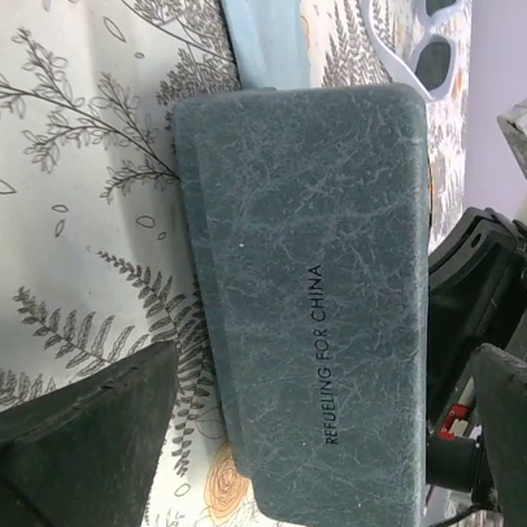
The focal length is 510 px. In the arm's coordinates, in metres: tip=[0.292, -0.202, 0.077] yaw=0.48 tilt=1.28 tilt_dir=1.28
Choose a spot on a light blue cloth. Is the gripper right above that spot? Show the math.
Light blue cloth: pixel (261, 3)
Going straight down, the gripper lands at: (142, 335)
Offset right in the image ≈ 0.066 m
Offset up in the image ≈ 0.136 m
Image right, in the arm's axes = (cos(yaw), sin(yaw)) = (cos(0.48), sin(0.48)) = (0.887, 0.462)
Image up, in the arm's axes = (-sin(yaw), cos(yaw)) = (-0.462, 0.887)
Move = offset right × image right + offset up × image up = 0.066 × (0.887, 0.462) + 0.136 × (-0.462, 0.887) = (-0.004, 0.151) m
New position = tip + move = (0.292, -0.202) + (-0.004, 0.151) = (0.288, -0.051) m
Distance to move = √((-0.004)² + 0.151²) = 0.151 m
Lined up (within 0.02 m)? 0.151 ≥ 0.02, so no
